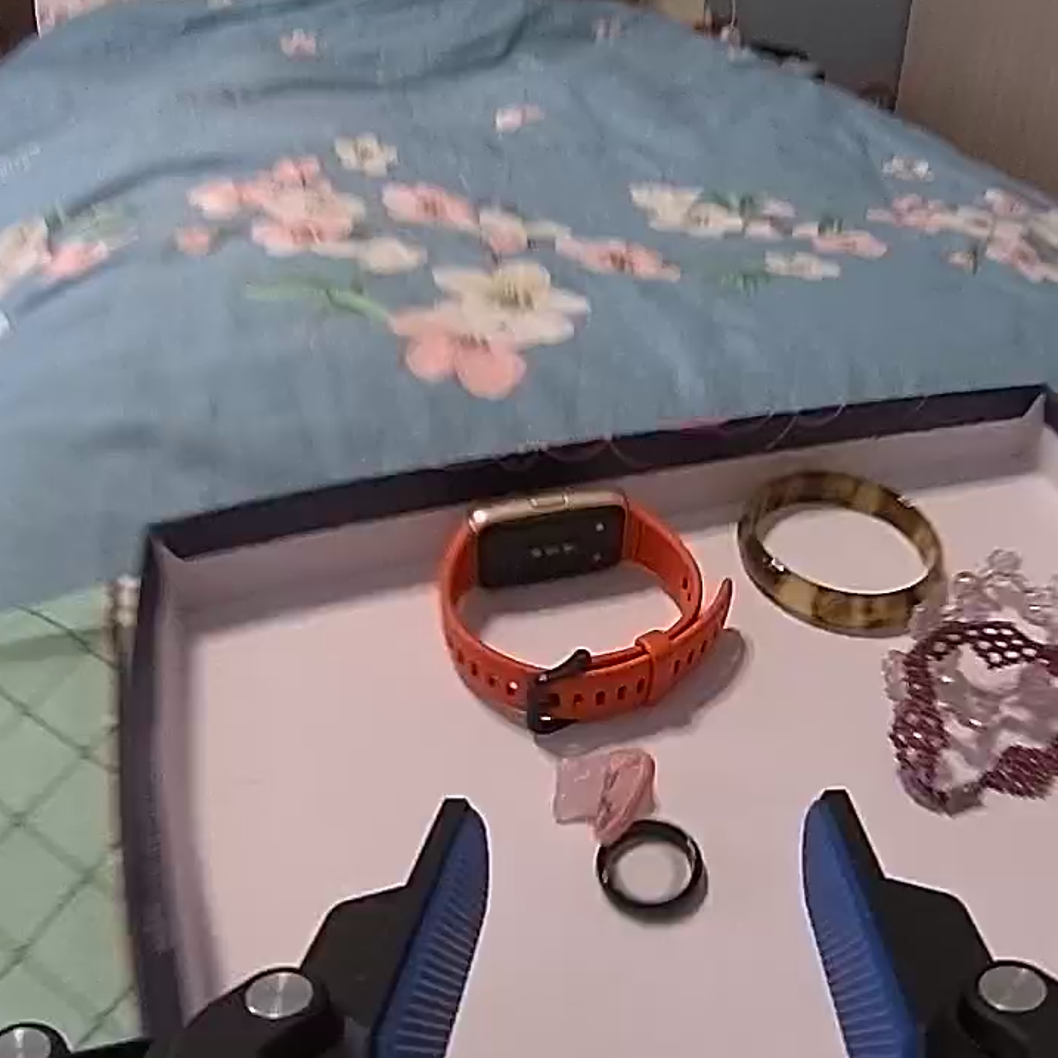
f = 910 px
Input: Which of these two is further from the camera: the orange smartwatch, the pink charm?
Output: The orange smartwatch
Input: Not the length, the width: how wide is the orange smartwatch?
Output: 6.7 centimetres
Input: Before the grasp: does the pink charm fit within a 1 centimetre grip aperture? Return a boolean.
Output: False
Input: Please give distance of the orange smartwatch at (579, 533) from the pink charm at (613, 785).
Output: 7.3 centimetres
